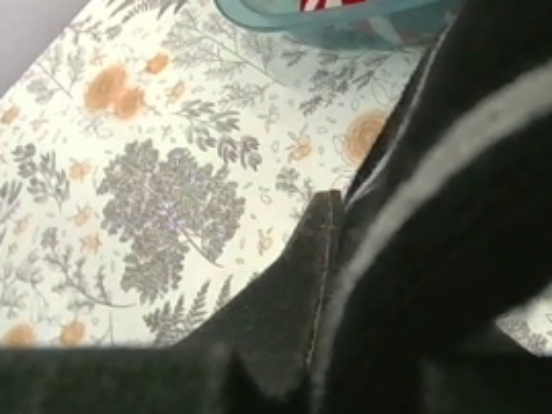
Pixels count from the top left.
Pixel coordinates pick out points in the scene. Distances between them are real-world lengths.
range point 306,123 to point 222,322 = 0.454 m
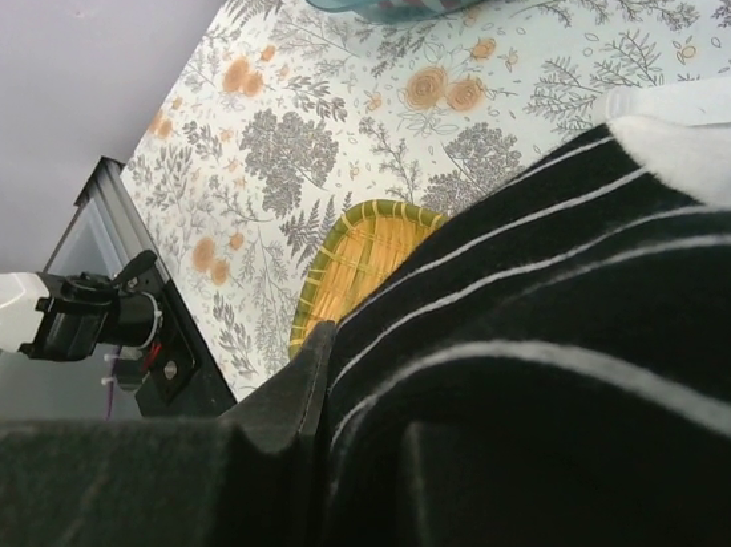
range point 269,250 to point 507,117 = 0.255 m
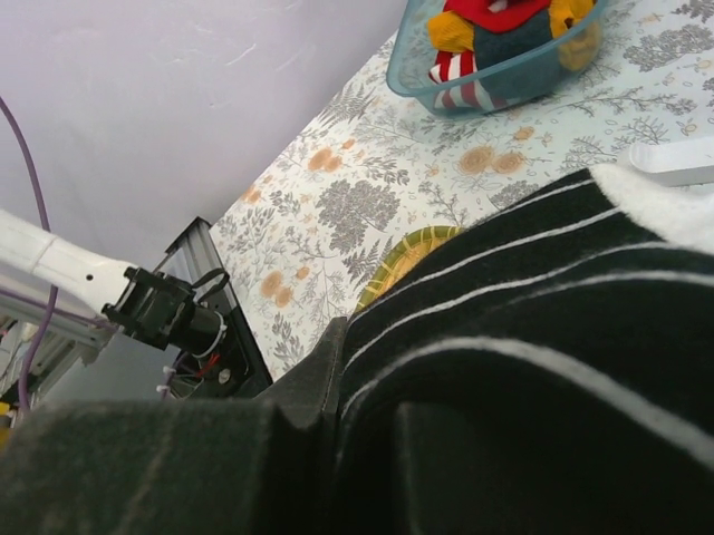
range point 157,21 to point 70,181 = 0.283 m
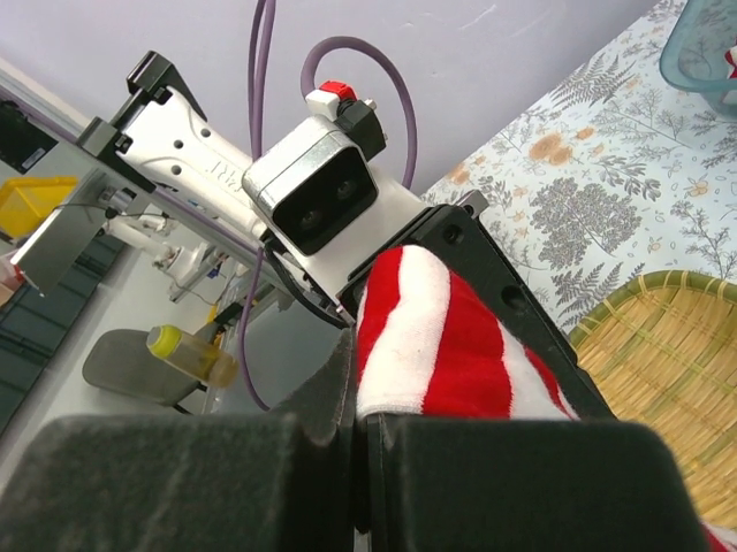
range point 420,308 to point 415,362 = 0.020 m
